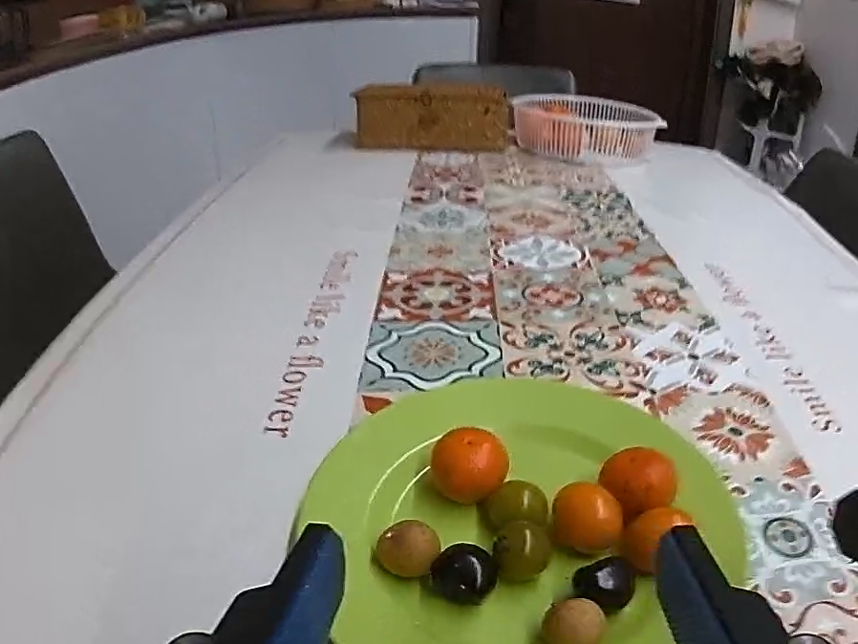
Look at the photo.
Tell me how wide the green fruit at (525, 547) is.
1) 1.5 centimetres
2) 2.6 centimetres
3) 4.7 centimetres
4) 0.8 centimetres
2)
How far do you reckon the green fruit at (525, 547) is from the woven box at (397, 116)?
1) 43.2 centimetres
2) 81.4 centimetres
2)
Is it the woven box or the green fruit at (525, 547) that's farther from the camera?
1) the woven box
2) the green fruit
1)
